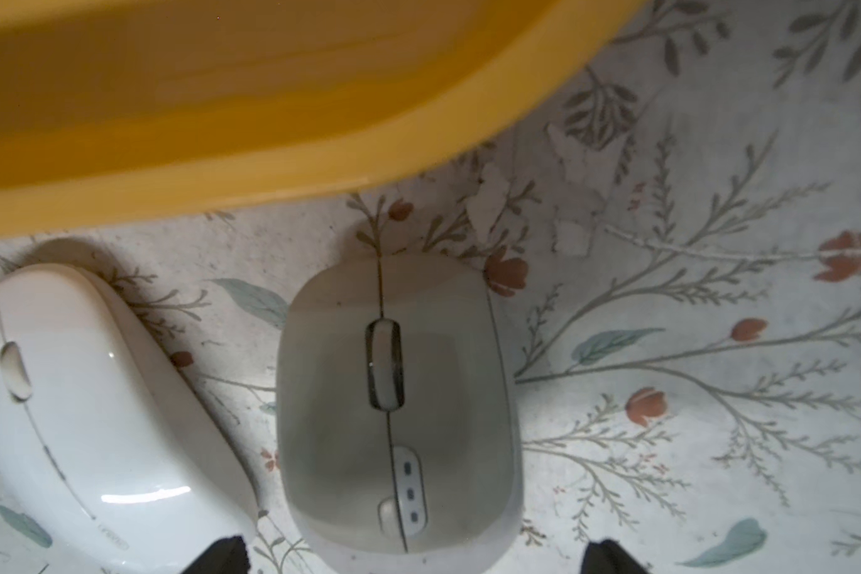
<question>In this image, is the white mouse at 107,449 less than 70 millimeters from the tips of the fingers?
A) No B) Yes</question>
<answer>A</answer>
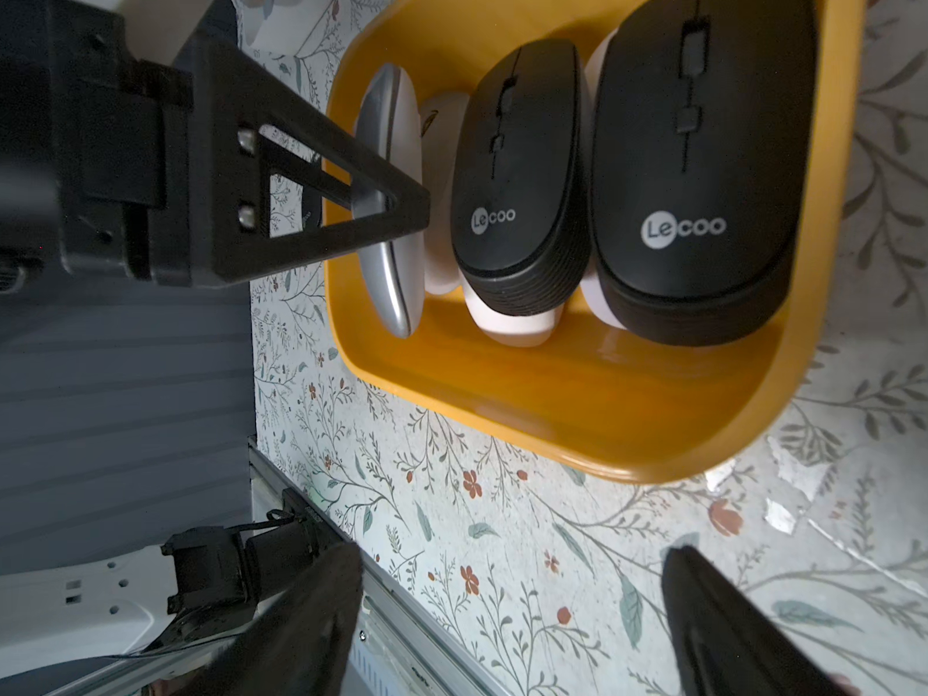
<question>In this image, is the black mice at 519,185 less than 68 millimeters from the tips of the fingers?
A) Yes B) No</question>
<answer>B</answer>
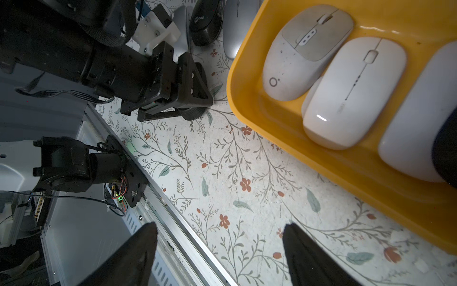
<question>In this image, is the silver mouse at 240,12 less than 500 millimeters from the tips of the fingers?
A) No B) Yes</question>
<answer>B</answer>
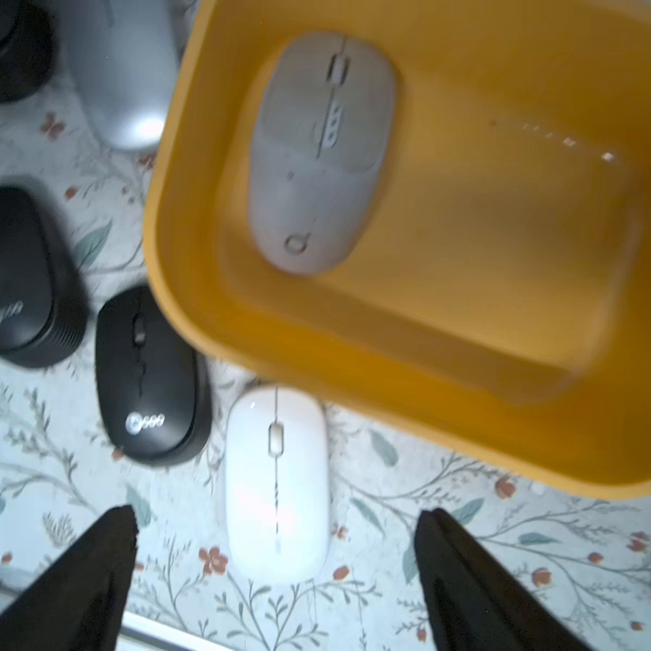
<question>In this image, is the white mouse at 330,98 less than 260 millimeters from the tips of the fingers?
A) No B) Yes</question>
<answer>B</answer>
